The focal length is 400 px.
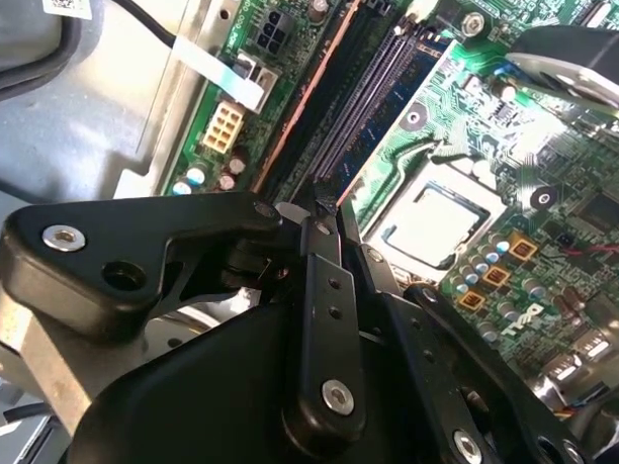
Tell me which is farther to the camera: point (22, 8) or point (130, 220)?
point (22, 8)

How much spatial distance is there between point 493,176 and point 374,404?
0.451 ft

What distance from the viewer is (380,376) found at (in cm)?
8.2

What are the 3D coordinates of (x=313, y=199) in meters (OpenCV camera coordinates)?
(0.001, -0.012, 0.144)

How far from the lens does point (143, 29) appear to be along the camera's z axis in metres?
0.167

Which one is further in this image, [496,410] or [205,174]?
[205,174]

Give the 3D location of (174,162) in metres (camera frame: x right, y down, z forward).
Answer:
(-0.063, -0.033, 0.187)

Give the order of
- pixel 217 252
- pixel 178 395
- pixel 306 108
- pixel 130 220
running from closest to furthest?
pixel 178 395, pixel 130 220, pixel 217 252, pixel 306 108

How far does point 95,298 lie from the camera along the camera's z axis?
0.210 ft

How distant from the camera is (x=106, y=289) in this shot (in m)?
0.066

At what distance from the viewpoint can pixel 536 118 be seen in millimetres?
166

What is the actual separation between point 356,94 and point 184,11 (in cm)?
7.9

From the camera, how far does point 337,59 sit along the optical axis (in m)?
0.150

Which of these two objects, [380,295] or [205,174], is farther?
[205,174]

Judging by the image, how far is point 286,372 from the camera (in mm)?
71

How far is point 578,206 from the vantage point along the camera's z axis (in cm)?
18.7

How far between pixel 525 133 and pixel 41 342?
182 mm

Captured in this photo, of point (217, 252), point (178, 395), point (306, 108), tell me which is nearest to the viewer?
point (178, 395)

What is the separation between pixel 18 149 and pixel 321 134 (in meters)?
0.151

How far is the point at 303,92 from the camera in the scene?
0.149 meters

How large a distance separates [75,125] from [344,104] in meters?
0.129

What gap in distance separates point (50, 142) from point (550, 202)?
0.241 meters

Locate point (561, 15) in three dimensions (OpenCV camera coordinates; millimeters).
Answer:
(94, -81, 147)
